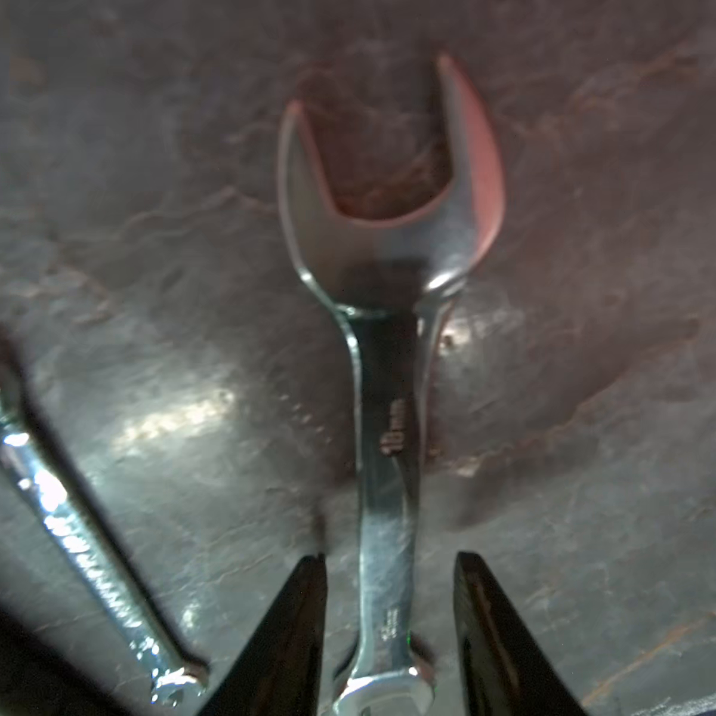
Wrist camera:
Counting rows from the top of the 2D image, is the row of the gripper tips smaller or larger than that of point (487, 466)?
larger

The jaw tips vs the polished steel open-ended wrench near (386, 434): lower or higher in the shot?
lower

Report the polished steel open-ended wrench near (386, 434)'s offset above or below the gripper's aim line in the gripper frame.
up by 3.6 centimeters

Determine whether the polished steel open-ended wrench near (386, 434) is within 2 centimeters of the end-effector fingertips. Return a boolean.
false

